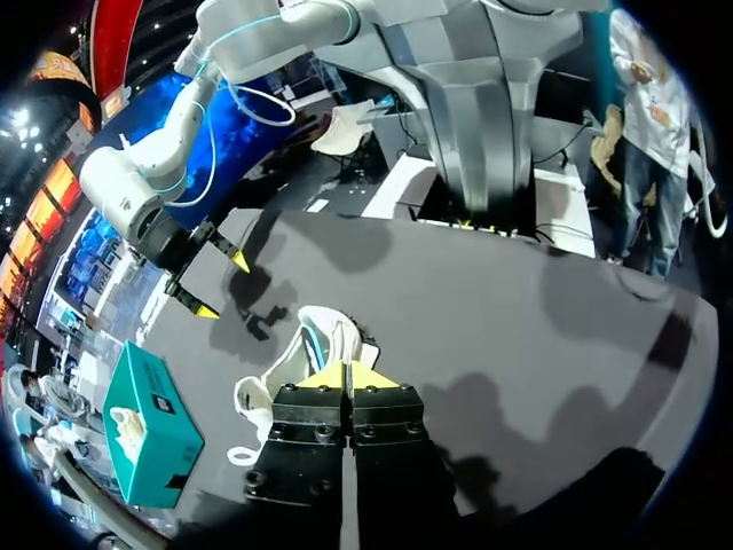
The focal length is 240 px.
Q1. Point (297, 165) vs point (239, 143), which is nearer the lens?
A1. Pretty sure it's point (239, 143).

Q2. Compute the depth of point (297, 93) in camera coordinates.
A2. 3.70 metres, roughly.

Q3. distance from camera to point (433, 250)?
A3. The camera is 0.41 metres from point (433, 250).

